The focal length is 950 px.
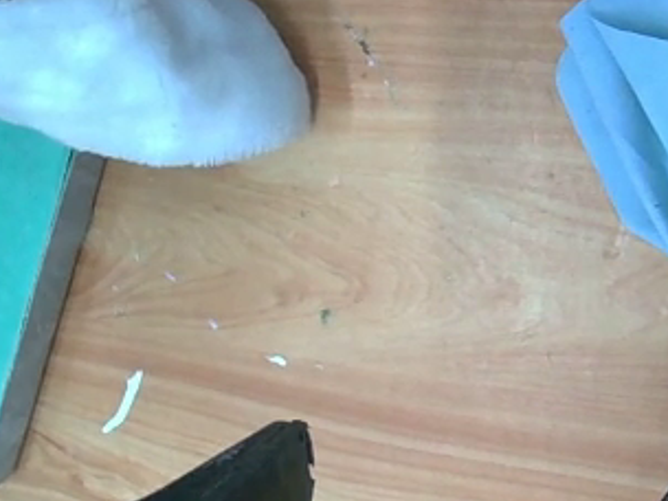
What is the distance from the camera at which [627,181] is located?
24.0 centimetres

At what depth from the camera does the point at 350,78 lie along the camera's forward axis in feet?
0.915

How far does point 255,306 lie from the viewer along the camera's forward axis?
1.034 ft

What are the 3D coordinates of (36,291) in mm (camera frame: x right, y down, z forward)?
(-97, 15, 346)

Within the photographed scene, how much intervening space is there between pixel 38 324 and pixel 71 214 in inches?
1.76

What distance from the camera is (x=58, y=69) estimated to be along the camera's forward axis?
24.3 cm

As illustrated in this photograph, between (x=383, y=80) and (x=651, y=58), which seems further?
(x=383, y=80)

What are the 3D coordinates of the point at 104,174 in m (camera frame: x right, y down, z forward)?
(-0.072, -0.024, 0.335)

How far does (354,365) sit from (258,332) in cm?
3.6

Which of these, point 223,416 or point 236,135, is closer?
point 236,135

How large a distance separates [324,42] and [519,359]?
10.6 cm

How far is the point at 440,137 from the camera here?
268 millimetres

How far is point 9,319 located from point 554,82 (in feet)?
0.704

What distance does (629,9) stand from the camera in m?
0.227

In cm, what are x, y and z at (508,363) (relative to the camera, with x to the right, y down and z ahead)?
(5.1, 3.3, 27.2)

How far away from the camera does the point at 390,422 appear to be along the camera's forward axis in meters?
0.298

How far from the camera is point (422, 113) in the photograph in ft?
0.885

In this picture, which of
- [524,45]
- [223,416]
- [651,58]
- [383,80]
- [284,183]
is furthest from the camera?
[223,416]

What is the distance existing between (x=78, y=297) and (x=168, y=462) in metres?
0.066

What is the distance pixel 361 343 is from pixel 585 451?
77 millimetres

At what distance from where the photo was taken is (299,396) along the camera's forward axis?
31.4cm

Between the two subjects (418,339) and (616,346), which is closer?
(616,346)

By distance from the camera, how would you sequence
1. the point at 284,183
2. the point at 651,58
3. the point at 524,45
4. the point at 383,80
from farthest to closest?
1. the point at 284,183
2. the point at 383,80
3. the point at 524,45
4. the point at 651,58
